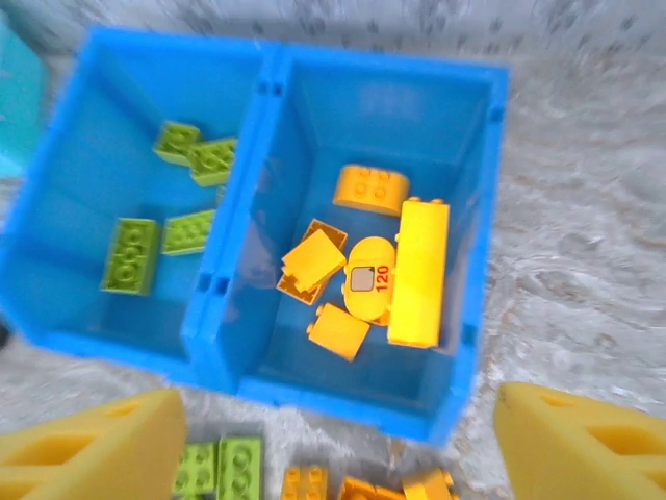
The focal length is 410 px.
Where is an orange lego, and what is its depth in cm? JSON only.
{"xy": [366, 188], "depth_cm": 33.9}
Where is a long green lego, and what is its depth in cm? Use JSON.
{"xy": [211, 158], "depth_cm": 36.2}
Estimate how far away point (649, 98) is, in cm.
36.2
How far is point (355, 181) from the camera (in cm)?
34.2
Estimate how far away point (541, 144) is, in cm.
36.0
